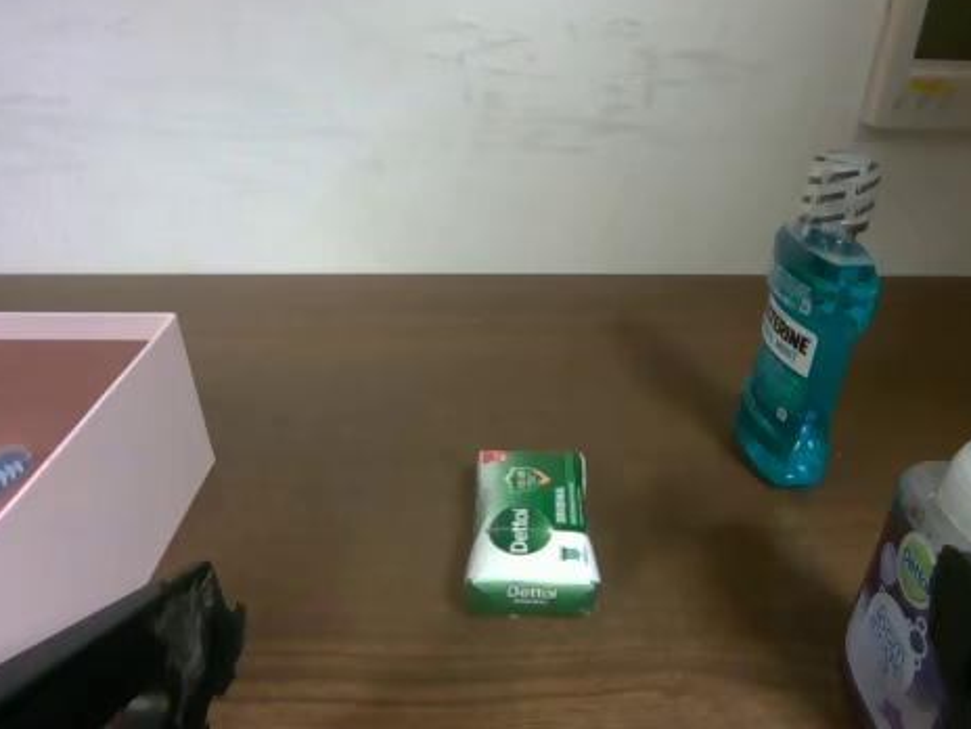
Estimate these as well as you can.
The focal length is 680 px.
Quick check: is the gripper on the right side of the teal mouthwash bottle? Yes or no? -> No.
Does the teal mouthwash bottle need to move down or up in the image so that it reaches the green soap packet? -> Down.
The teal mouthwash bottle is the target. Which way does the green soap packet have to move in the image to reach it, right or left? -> Right.
